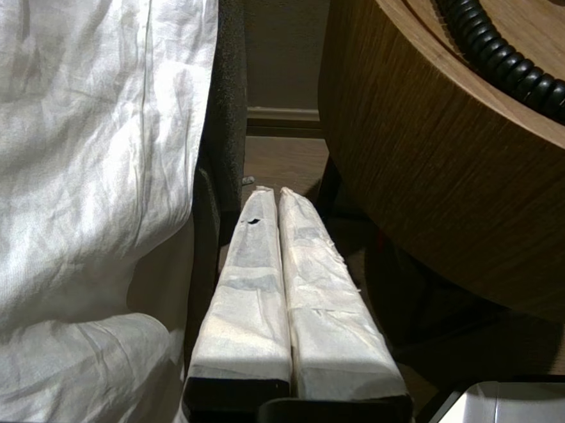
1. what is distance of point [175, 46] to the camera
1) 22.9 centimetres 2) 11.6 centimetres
1
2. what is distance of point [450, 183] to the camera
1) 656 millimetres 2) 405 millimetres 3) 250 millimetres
3
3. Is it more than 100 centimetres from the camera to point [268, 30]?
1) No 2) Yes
1
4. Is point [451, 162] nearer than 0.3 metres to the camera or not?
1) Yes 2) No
1
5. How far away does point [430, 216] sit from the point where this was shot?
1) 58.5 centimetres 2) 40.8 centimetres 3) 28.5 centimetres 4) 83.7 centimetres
3
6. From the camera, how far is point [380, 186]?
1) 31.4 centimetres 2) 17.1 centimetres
1
